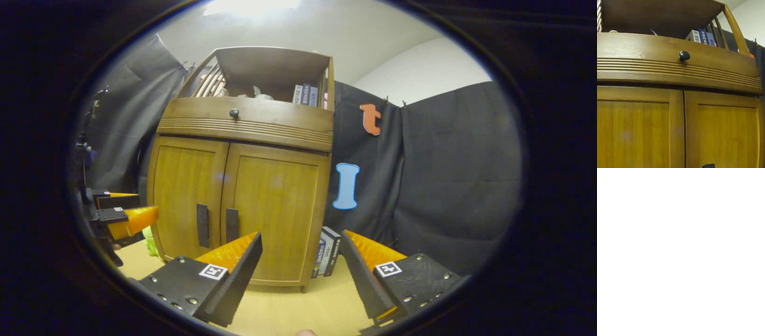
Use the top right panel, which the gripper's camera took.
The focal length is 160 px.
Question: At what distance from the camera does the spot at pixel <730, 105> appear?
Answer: Roughly 0.39 m from the viewpoint.

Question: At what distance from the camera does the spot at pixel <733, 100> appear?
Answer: Roughly 0.40 m from the viewpoint.

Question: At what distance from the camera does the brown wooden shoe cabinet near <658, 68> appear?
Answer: Roughly 0.34 m from the viewpoint.

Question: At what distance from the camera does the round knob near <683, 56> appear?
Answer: Roughly 0.36 m from the viewpoint.

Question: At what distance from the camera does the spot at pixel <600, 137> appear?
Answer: Roughly 0.24 m from the viewpoint.

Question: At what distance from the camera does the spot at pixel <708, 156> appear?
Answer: Roughly 0.31 m from the viewpoint.

